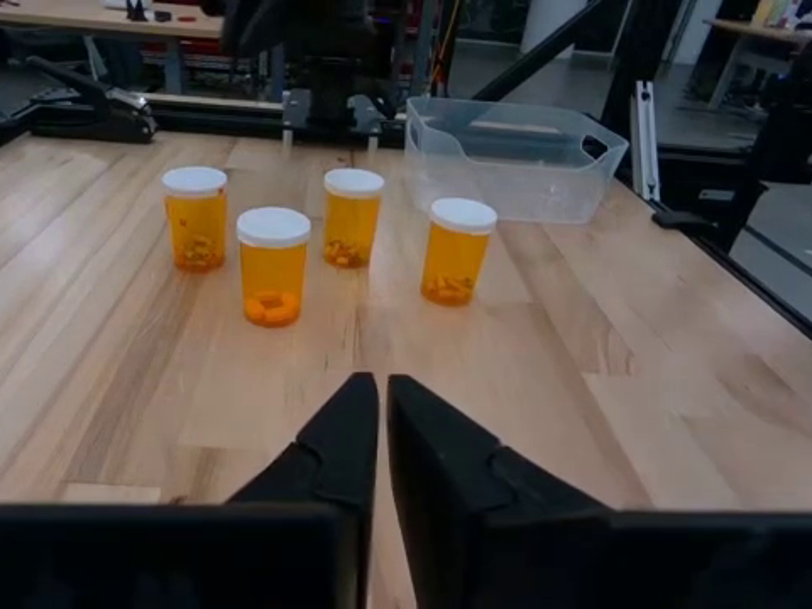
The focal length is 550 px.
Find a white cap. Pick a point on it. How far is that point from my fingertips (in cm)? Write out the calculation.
Where the fingertips would meet: pixel (391, 406), depth ≈ 11.0 cm
White cap: pixel (274, 227), depth ≈ 34.2 cm
Forward = object depth - fingertip depth = 34.2 - 11.0 = 23.2 cm
Right of the fingertips ≈ -5.1 cm
Down from the fingertips ≈ -7.1 cm
Straight-line distance = sqrt(forward^2 + right^2 + down^2) = sqrt(23.2^2 + (-5.1)^2 + (-7.1)^2) = 24.8 cm
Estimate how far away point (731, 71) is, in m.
3.823
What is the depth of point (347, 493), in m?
0.061
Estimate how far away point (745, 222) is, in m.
0.771
